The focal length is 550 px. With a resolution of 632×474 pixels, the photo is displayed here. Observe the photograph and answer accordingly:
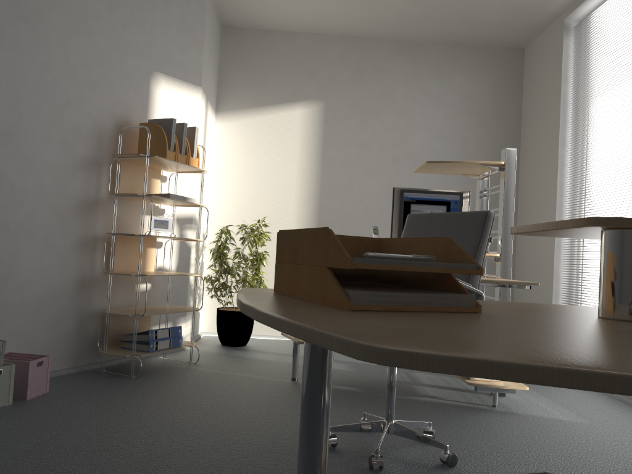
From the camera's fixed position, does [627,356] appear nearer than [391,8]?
Yes

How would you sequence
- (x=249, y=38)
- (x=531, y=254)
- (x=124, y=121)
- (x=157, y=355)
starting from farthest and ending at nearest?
(x=249, y=38)
(x=531, y=254)
(x=157, y=355)
(x=124, y=121)

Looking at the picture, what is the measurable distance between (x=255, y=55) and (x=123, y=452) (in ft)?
13.5

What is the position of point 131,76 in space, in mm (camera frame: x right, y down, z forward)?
(-1273, -1107, 3782)

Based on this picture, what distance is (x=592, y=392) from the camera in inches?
145

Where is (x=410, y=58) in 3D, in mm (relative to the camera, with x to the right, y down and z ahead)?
(925, -1756, 5379)

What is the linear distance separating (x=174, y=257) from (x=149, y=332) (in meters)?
0.90

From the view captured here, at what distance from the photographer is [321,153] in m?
5.32

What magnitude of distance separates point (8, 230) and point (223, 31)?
3.14 m

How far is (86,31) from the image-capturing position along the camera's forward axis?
342 centimetres

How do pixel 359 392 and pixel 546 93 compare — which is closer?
pixel 359 392

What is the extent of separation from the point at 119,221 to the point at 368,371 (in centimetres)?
203

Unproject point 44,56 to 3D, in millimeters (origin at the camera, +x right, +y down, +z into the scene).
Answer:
(-1565, -1042, 3159)

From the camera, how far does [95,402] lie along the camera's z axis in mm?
2792

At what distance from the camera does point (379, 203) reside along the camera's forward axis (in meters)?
5.32

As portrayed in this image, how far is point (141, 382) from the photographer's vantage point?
3.24 meters

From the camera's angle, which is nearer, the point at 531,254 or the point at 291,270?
the point at 291,270

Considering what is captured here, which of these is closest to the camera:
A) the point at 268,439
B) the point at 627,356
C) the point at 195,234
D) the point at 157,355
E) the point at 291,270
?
the point at 627,356

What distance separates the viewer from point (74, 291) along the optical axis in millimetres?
3413

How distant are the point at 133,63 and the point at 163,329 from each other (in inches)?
72.3

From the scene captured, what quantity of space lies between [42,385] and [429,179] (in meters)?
3.79

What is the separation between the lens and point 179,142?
3.77 metres

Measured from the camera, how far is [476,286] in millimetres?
2304
